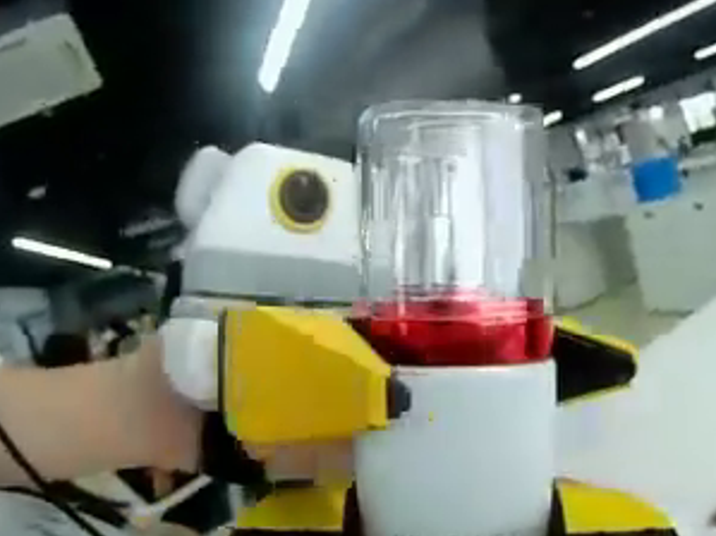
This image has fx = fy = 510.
Looking at the surface at (585,139) and the surface at (518,343), the one further back is the surface at (585,139).
Given the surface at (305,534) and the surface at (702,214), the farther one from the lens is the surface at (702,214).
The range from the camera to the surface at (343,424) is 7.9 cm.
Between the surface at (669,472) and the surface at (365,510), the greater distance from the camera belongs to the surface at (669,472).
